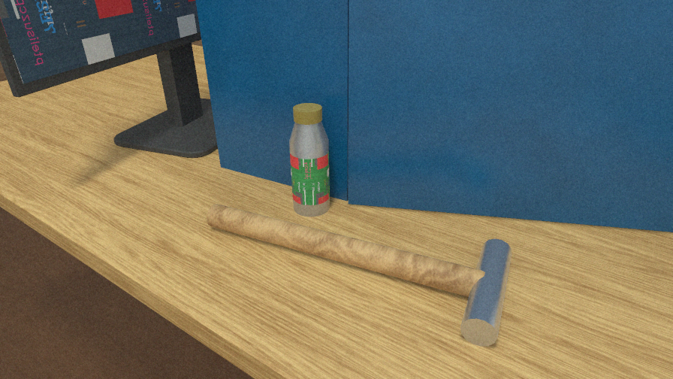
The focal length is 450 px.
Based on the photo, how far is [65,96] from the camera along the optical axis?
90.0cm

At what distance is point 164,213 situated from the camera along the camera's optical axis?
511mm

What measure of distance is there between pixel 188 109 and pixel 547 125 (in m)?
0.538

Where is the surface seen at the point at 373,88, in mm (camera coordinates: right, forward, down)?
(37, 449, -101)

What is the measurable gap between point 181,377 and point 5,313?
2.521 ft

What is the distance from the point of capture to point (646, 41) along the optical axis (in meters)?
0.386

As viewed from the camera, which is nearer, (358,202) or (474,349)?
(474,349)

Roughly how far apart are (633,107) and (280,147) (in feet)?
1.207

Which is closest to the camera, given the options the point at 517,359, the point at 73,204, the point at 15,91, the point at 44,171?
the point at 517,359

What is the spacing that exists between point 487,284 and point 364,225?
158 mm

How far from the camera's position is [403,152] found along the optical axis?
47.7cm

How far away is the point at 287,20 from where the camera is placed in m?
0.464

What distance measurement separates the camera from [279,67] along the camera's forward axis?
0.495 meters

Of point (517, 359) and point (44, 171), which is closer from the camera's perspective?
point (517, 359)

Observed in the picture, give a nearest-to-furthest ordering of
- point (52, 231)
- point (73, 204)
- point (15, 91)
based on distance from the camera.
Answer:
point (15, 91)
point (52, 231)
point (73, 204)

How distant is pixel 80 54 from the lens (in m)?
0.515

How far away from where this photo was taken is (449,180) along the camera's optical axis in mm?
482

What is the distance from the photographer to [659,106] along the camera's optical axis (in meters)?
0.409

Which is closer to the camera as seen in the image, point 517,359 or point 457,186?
point 517,359

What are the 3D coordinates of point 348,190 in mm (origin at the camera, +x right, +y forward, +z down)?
(13, 512, 1)

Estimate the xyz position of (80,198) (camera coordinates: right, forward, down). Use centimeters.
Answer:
(-31.0, 54.1, 1.1)

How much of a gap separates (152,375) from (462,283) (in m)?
1.308

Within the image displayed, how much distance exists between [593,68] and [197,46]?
45.24 inches
